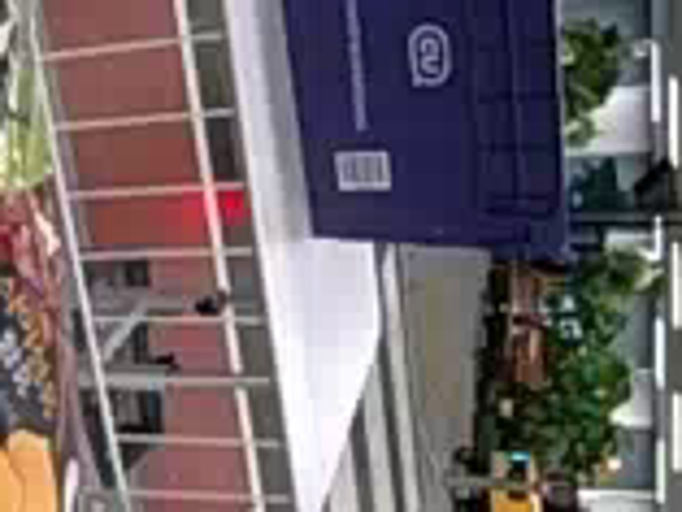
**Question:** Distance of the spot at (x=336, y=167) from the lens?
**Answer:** 124.4 cm

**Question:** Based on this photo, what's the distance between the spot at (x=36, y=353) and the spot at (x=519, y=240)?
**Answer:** 96.4 cm

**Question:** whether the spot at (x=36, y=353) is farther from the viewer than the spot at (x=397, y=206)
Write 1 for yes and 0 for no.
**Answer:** 0

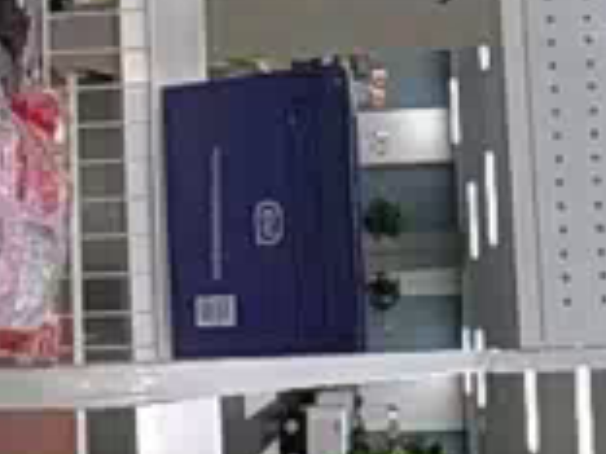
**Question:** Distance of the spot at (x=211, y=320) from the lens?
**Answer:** 143.9 cm

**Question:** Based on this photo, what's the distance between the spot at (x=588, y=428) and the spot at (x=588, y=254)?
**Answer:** 604.7 cm

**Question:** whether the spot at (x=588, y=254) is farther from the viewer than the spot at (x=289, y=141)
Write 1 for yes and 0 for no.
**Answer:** 0

